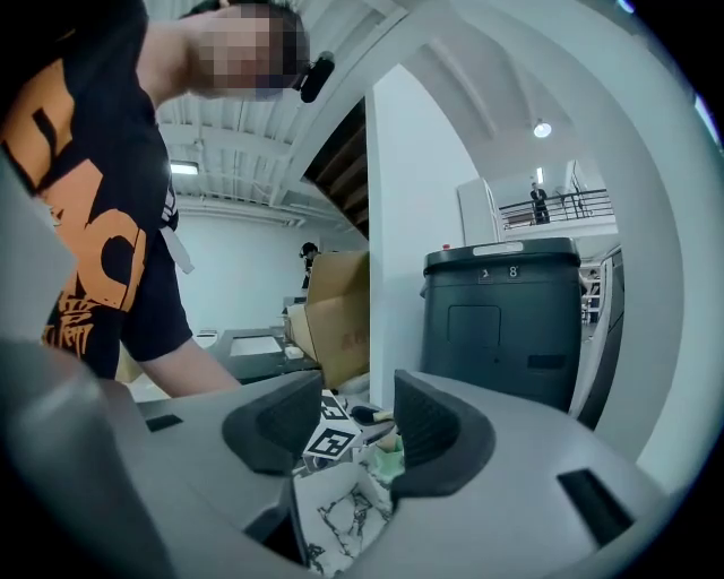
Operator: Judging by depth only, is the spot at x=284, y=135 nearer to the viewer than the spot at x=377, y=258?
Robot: no
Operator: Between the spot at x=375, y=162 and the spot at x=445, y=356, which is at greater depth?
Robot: spot at x=375, y=162
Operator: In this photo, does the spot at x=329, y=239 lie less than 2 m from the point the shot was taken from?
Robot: no
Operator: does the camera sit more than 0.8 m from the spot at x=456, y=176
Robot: yes
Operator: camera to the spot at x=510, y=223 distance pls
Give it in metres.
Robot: 3.79
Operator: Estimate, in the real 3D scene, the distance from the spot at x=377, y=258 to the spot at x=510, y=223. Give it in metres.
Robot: 5.46
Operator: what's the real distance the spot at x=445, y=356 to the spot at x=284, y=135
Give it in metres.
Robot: 2.49
